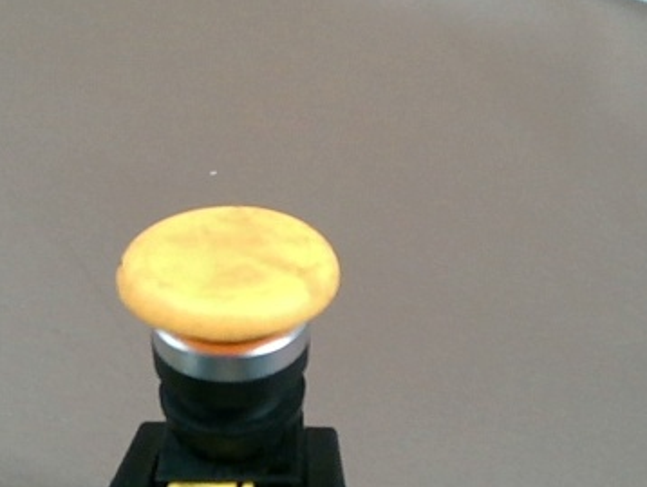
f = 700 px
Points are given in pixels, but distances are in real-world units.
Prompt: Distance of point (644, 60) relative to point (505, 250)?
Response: About 20.8cm.

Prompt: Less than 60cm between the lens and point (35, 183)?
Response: Yes.

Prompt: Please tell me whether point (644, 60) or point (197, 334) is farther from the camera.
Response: Point (644, 60).

